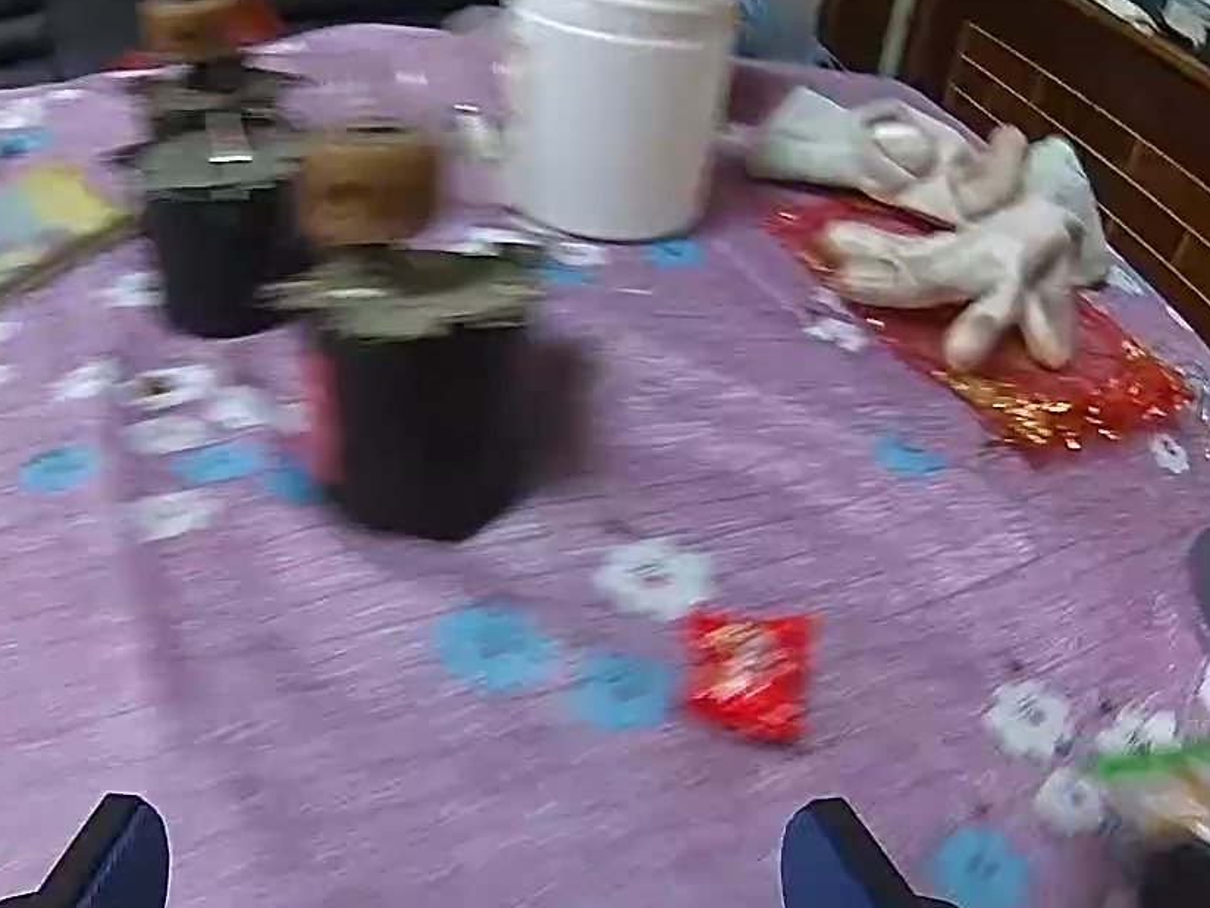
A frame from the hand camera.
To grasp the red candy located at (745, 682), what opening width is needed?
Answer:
Approximately 2.7 cm.
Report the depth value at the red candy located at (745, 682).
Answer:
Approximately 19.1 cm.
